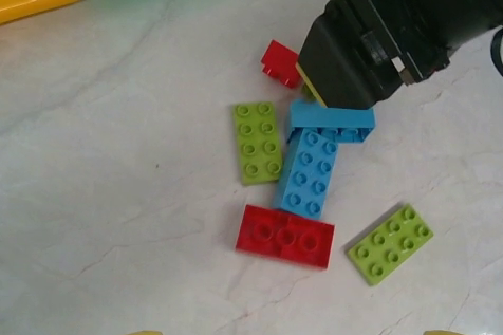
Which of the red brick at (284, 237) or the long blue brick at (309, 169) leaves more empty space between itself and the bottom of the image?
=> the long blue brick
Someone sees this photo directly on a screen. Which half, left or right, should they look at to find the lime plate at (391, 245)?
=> right
